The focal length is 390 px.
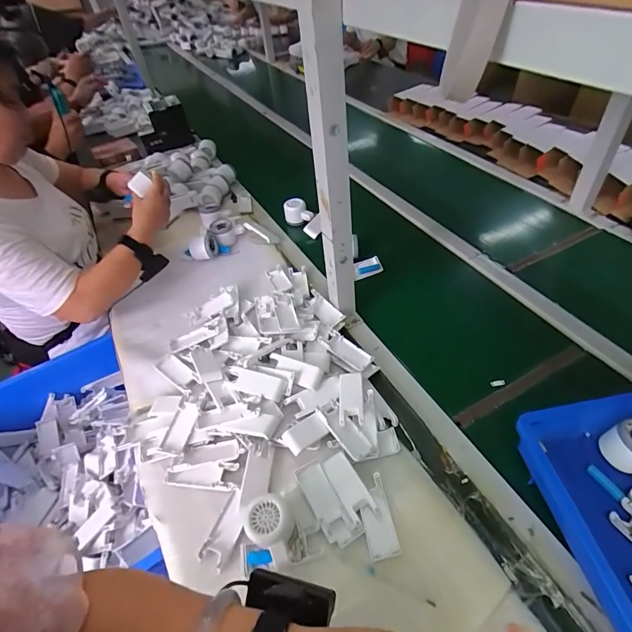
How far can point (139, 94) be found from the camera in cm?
171.3

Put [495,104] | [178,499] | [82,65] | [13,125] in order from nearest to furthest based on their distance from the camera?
[178,499] < [13,125] < [495,104] < [82,65]

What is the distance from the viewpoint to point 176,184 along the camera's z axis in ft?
3.754

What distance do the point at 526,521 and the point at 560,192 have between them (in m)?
0.909

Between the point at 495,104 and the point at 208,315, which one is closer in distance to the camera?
the point at 208,315

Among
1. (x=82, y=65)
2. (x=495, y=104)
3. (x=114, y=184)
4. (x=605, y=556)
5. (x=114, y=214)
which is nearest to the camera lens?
(x=605, y=556)

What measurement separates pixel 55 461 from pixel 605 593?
38.52 inches

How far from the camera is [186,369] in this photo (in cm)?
71.5

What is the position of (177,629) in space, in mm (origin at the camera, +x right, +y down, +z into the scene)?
(-101, 230, 292)

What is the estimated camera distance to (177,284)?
914mm

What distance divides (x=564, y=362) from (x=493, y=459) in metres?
0.231

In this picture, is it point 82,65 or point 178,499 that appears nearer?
point 178,499

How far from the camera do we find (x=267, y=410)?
23.97 inches

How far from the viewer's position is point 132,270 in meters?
0.828

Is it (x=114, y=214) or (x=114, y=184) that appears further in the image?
(x=114, y=214)

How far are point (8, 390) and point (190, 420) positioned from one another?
0.531 m

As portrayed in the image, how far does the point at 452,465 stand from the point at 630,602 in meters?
0.228

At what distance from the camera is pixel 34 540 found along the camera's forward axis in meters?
0.315

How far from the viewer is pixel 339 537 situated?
0.498 metres

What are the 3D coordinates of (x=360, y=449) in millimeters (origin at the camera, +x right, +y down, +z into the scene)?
(64, 193, 567)

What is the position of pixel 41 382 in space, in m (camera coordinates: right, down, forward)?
(-0.603, 0.147, 0.881)

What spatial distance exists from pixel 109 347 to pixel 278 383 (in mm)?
481

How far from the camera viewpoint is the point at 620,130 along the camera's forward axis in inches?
33.15
